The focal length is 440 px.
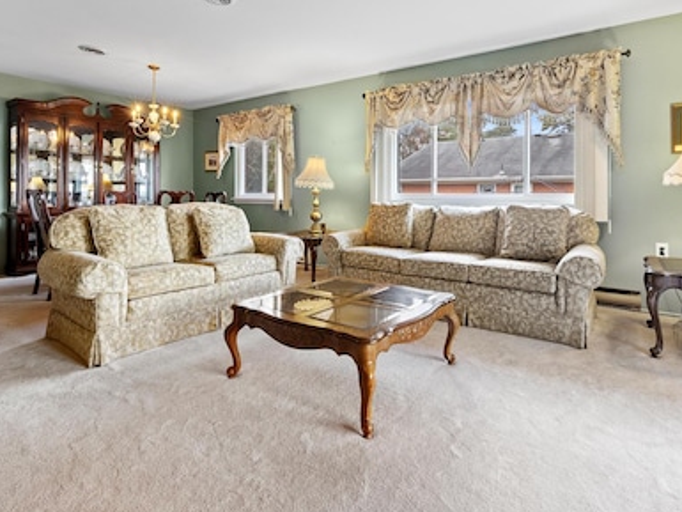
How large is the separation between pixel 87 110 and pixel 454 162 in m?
4.82

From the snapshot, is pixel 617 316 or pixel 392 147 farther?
pixel 392 147

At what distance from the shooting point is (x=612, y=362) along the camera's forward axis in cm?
253

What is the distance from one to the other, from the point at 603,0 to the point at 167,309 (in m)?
3.67

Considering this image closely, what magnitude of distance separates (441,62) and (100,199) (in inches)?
180

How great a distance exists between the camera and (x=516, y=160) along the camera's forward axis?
406cm

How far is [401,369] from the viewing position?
8.15 ft

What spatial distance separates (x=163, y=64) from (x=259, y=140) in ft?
5.51

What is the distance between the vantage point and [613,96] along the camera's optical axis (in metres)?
3.32

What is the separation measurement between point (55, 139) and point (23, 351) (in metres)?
3.57

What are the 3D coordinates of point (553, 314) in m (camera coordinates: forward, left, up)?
(2.85, -1.40, -0.37)

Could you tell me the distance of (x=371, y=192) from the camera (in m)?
4.93

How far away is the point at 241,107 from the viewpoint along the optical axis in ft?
20.3

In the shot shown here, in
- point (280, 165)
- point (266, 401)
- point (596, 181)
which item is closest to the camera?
point (266, 401)

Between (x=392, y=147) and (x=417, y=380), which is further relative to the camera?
(x=392, y=147)

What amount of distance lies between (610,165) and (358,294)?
2.51 m

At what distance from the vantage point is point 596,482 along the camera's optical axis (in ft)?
5.00

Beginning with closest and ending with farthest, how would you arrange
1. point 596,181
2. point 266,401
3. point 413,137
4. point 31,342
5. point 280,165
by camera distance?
point 266,401
point 31,342
point 596,181
point 413,137
point 280,165

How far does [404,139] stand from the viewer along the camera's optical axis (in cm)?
477

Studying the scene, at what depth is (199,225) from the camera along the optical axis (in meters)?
3.47

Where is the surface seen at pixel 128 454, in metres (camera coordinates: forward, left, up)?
(1.73, 0.79, -0.73)

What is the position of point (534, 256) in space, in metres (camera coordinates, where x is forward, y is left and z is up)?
(3.30, -1.49, 0.01)
